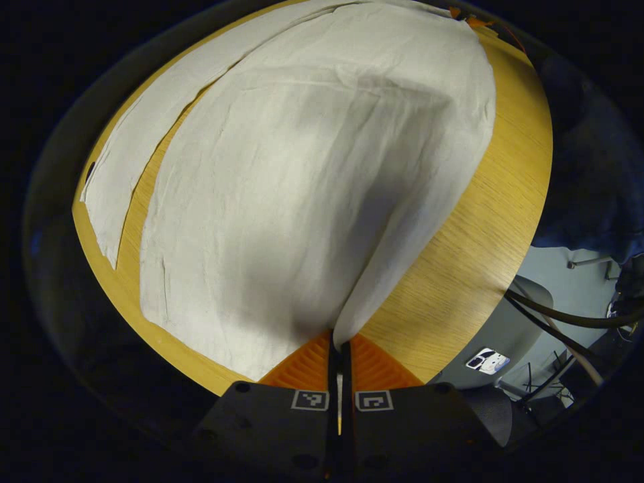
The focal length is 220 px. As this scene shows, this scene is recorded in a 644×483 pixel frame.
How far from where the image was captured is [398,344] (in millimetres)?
155

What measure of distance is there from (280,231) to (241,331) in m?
0.120

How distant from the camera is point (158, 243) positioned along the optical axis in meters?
0.199

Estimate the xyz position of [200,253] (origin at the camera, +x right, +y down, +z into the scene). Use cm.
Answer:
(-11.9, 1.2, 18.7)

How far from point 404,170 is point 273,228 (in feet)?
0.370

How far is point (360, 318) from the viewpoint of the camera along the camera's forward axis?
0.149 meters

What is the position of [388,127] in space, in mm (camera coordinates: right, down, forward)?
(49, -103, 141)

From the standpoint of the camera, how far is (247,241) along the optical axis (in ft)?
0.574

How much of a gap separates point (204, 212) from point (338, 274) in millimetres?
139

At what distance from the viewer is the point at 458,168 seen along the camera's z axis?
0.132 m

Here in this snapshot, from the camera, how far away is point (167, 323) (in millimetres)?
207

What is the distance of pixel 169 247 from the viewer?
196mm

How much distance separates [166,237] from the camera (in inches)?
7.69

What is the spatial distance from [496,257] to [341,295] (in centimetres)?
13.3

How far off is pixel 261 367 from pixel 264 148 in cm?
24.1

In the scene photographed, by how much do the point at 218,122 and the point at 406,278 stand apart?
24.4cm

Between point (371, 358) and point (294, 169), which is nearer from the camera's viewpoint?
point (371, 358)

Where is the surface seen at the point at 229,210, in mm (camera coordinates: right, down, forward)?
(-83, -31, 176)

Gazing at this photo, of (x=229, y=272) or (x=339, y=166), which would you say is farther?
(x=229, y=272)

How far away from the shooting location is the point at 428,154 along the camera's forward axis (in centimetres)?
13.6

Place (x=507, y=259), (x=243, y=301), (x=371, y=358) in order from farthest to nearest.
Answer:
(x=243, y=301) → (x=507, y=259) → (x=371, y=358)

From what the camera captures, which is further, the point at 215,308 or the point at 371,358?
the point at 215,308

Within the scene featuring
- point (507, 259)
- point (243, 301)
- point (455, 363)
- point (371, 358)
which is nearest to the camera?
point (371, 358)
